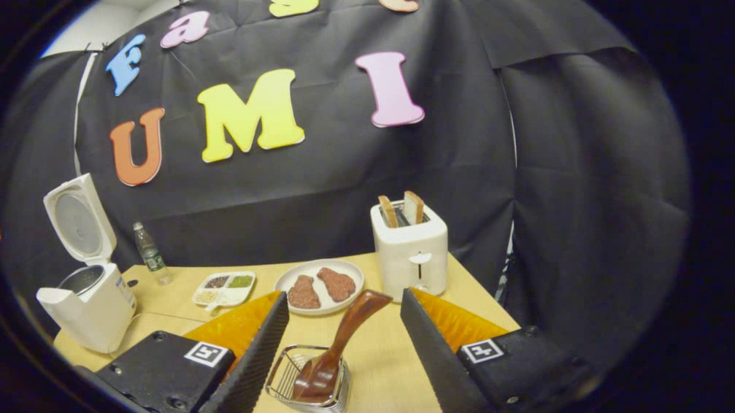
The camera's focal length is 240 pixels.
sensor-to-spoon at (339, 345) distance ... 6.9 in.
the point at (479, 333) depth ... 3.3 in.
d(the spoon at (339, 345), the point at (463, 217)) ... 28.6 in.
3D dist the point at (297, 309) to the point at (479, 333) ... 16.4 in.
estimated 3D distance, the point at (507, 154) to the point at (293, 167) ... 29.8 in.
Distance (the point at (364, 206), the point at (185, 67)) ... 35.0 in.
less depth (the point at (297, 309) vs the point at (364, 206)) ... The point at (297, 309).
